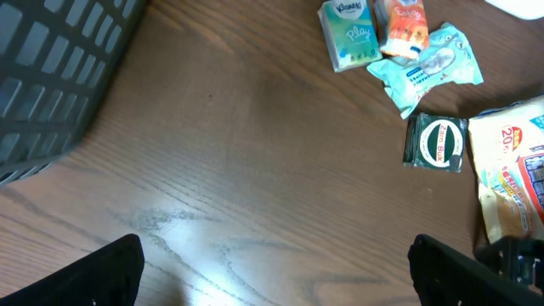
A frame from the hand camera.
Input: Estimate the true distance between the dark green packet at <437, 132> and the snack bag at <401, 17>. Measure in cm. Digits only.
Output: 13.6
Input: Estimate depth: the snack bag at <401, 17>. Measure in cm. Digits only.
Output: 28.8
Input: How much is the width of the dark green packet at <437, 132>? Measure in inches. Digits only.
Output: 2.5
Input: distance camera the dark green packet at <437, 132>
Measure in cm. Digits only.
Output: 32.2
